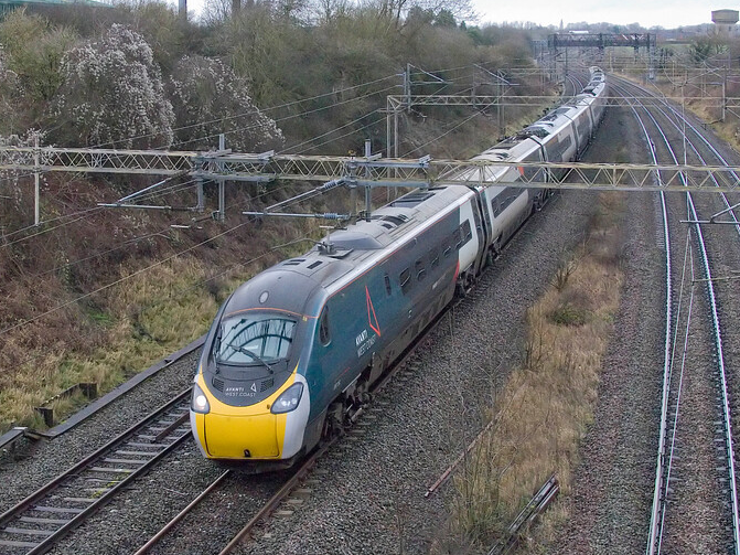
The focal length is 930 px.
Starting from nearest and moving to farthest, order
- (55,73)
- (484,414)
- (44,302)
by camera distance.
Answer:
(484,414) < (44,302) < (55,73)

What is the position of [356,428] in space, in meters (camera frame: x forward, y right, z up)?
(15.66, -0.22, -2.55)

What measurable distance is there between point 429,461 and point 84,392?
7.48 metres

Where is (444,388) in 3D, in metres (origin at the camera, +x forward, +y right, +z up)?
(17.68, 1.42, -2.12)

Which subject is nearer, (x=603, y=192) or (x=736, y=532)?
(x=736, y=532)

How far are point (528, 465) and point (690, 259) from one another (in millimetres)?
15235

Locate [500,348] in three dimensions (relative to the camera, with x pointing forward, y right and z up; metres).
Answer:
(20.19, 2.81, -1.53)

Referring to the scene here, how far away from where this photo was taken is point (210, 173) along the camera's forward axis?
17.4m

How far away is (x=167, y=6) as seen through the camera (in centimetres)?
3946

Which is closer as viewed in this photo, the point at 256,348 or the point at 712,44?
the point at 256,348

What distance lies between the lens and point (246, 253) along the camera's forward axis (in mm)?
29219

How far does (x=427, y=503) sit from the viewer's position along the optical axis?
1340 centimetres

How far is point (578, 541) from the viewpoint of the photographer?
1242cm

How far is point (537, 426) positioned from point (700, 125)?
48.9 meters

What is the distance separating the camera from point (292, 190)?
116 ft

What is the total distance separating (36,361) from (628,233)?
19.8 meters

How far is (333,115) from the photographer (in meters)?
40.4

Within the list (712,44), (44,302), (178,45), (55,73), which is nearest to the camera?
(44,302)

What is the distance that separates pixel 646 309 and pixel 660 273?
148 inches

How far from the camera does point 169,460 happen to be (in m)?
14.7

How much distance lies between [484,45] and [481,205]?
56.6 metres

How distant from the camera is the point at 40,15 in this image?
110 feet

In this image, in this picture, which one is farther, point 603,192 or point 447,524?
point 603,192
